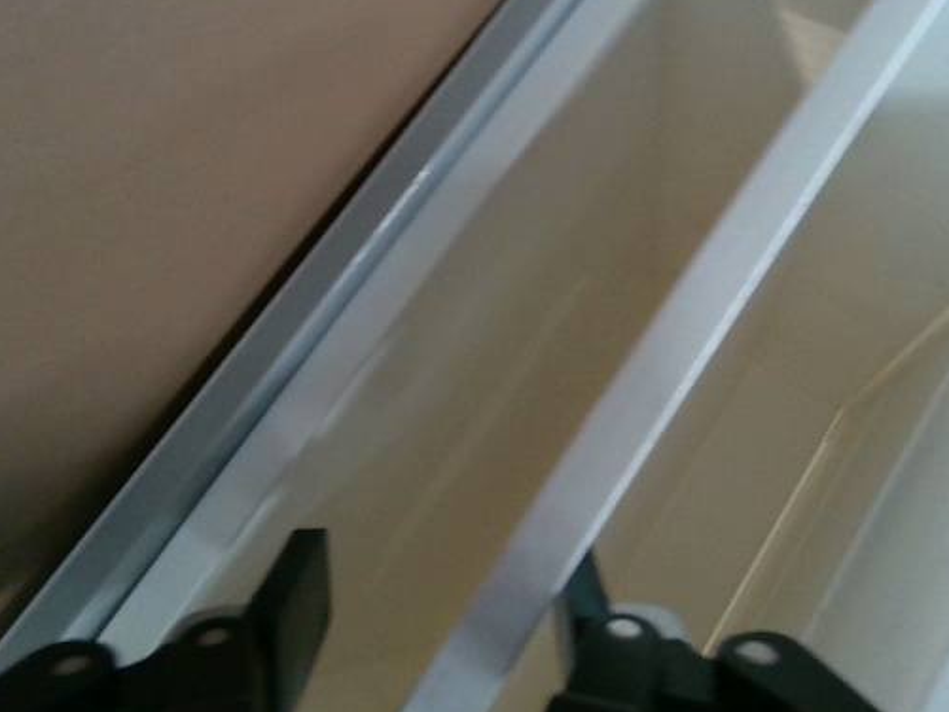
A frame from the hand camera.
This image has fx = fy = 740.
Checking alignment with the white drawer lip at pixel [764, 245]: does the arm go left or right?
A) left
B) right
B
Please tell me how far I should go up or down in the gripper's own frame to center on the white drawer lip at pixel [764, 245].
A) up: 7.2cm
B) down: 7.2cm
A
